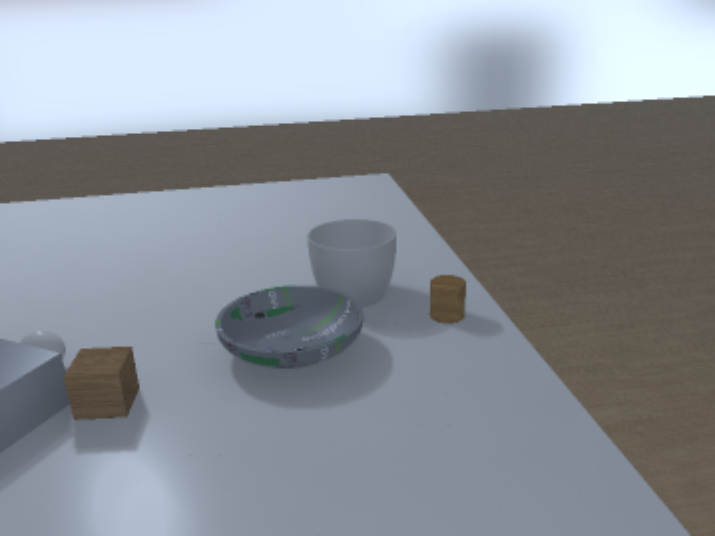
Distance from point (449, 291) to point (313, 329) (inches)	4.8
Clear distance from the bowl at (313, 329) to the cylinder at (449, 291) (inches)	2.7
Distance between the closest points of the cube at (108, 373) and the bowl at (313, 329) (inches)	2.6
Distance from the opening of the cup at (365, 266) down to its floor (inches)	2.3
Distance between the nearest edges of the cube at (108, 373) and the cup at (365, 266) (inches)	7.4
